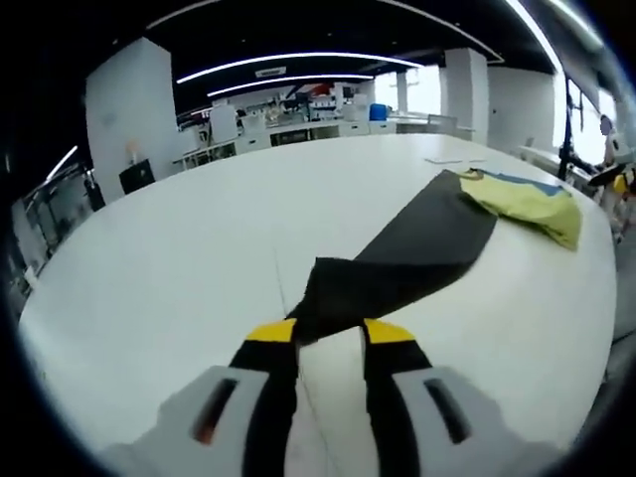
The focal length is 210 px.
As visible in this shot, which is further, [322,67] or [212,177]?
[322,67]

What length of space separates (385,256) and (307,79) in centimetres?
726.3

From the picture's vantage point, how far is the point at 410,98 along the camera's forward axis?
5.190m

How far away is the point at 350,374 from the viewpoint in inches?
4.62

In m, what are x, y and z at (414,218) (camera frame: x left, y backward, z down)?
(-0.121, -0.274, -0.021)

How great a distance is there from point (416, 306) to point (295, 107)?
6409mm

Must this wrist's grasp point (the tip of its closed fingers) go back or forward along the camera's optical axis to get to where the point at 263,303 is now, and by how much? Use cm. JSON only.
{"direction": "forward", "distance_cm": 5.1}

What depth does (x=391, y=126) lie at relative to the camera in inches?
93.96

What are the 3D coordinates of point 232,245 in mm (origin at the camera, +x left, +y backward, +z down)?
(126, -258, 16)

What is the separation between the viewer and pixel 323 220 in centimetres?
29.2

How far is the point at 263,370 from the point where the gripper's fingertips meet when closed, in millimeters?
62

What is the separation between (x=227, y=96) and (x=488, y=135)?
23.799 feet

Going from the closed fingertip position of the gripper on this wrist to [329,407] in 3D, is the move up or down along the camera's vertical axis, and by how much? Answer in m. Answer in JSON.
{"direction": "down", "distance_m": 0.058}

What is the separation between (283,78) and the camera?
501.7cm

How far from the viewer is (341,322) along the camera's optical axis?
14.9cm

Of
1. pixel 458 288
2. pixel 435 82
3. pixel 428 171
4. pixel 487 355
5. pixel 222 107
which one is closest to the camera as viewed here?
pixel 487 355

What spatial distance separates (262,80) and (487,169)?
6625mm

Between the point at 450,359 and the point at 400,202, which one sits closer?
the point at 450,359

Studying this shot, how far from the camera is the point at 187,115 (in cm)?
365.7

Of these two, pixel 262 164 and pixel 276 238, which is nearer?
pixel 276 238

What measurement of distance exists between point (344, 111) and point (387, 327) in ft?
9.685

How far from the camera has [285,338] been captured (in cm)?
9.0

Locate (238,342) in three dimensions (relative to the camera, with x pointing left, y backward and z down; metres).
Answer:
(0.072, -0.141, 0.087)

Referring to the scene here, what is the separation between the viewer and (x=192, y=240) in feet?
0.912

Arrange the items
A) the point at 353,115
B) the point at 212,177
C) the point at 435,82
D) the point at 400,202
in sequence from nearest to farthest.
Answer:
the point at 400,202
the point at 212,177
the point at 353,115
the point at 435,82

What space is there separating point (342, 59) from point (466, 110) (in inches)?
153.08

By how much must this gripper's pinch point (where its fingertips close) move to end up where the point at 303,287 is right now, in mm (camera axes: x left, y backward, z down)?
(19, -65, 0)
